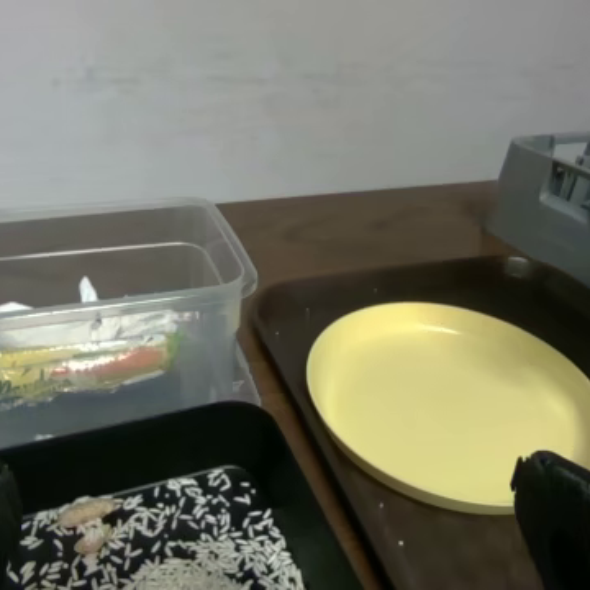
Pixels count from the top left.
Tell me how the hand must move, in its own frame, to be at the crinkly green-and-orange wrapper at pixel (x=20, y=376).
4.6 inches to the left / 3.0 inches down / 5.6 inches forward

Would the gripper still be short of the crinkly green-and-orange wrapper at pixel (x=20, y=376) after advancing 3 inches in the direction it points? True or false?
True

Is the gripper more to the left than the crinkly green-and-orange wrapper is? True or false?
False

